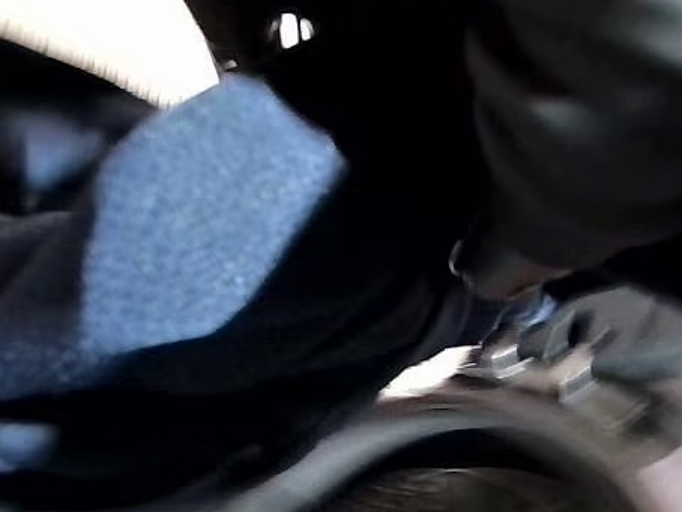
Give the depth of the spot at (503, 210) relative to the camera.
about 8.5 centimeters
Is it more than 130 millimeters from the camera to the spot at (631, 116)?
no
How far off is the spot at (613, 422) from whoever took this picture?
about 36.3 centimeters
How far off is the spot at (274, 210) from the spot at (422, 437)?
about 36.6 centimeters
